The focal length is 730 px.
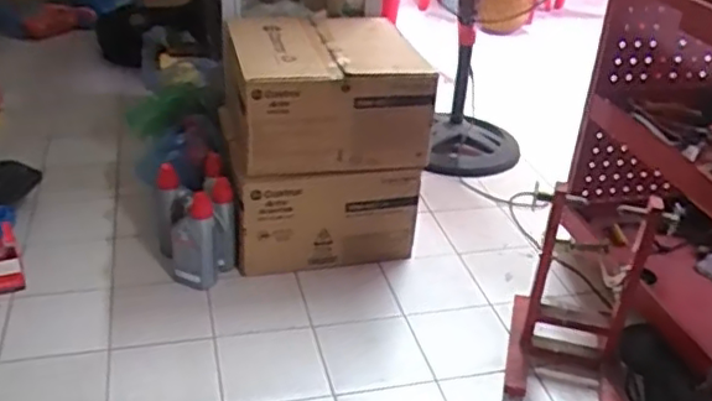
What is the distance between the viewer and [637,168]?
1862 millimetres

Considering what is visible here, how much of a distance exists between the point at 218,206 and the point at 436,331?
546mm

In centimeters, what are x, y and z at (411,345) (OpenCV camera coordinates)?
(11.6, 30.4, 151.8)

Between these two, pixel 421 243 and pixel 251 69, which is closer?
pixel 251 69

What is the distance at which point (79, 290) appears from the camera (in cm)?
162.8

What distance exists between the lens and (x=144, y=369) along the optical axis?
56.56 inches

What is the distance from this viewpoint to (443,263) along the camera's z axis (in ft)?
5.905

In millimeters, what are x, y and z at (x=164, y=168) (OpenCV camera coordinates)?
(-430, -71, 1626)

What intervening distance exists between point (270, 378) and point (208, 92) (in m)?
0.990

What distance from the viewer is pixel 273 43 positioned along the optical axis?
1.606m

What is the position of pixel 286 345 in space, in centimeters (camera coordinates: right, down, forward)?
(-14.2, 29.8, 148.8)

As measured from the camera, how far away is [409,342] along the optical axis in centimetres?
152.1

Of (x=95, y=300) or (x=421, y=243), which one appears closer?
(x=95, y=300)

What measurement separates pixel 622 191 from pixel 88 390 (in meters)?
1.372

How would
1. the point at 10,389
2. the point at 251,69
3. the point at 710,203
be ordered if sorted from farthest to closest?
the point at 710,203 → the point at 251,69 → the point at 10,389

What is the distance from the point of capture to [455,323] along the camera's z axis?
159.8cm

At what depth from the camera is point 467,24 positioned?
7.293 feet

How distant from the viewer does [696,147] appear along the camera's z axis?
5.161 ft

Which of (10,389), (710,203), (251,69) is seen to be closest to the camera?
(10,389)

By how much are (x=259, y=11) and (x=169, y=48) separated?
57.2 cm

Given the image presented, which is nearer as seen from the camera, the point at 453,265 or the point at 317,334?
the point at 317,334

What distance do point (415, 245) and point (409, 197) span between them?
14.5 centimetres

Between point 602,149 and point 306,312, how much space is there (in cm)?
85.3
